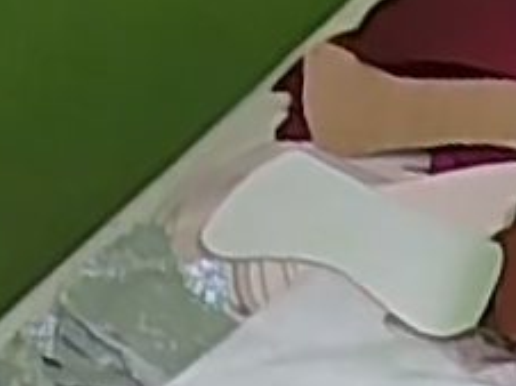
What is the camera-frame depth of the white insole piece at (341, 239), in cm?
84.5
